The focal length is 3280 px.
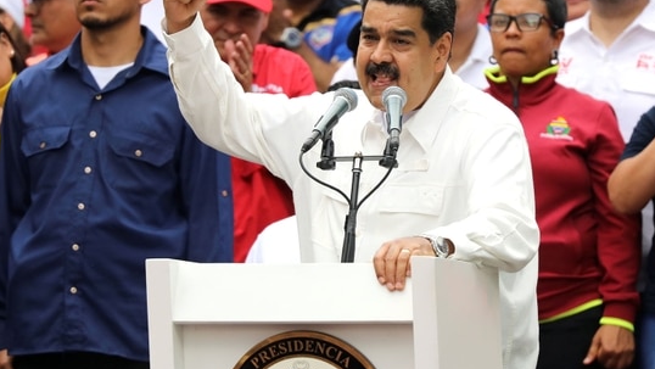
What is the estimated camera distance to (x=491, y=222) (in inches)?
338

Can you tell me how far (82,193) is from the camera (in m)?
11.7

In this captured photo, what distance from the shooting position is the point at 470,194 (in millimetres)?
9134

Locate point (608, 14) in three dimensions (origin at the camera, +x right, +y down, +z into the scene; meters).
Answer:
(1.19, -0.72, 13.91)

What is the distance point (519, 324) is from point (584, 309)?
2774 millimetres

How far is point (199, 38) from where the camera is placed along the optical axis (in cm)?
934

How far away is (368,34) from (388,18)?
0.26 ft

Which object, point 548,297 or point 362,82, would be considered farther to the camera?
point 548,297

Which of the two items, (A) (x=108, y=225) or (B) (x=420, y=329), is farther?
(A) (x=108, y=225)

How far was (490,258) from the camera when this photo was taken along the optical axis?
28.0 feet

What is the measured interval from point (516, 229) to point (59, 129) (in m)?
3.58

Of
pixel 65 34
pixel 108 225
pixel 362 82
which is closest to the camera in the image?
pixel 362 82

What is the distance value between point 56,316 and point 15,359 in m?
0.35

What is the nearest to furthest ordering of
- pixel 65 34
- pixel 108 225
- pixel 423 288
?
1. pixel 423 288
2. pixel 108 225
3. pixel 65 34

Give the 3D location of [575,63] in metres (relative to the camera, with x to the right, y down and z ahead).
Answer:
(1.04, -0.51, 13.77)

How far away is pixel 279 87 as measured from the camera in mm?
13483

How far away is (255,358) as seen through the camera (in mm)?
7915

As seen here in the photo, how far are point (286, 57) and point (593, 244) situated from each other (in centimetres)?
190

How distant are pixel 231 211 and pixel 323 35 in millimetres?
3954

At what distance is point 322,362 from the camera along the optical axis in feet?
25.7

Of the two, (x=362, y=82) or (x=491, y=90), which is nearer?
(x=362, y=82)

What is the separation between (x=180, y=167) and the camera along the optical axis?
11866 mm

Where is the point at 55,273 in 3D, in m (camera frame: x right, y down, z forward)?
(-0.97, 0.32, 11.64)
